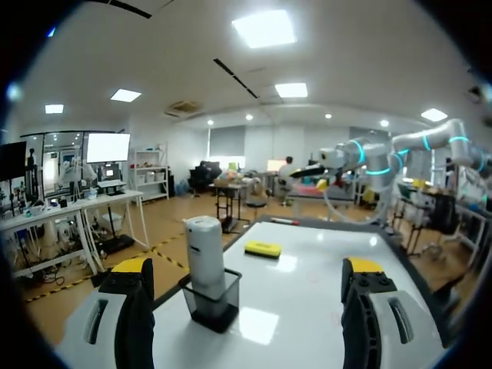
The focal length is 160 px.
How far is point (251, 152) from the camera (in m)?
5.152
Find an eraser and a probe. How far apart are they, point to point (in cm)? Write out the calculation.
Eraser: pixel (264, 248), depth ≈ 47.1 cm
Probe: pixel (204, 254), depth ≈ 19.2 cm
Gap across the image ≈ 13.9 cm
Depth gap = 47.1 - 19.2 = 27.9 cm
Total distance = sqrt(gap across the image^2 + depth gap^2) = sqrt(13.9^2 + 27.9^2) = 31.2 cm
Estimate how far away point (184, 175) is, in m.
5.384
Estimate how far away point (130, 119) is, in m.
3.376
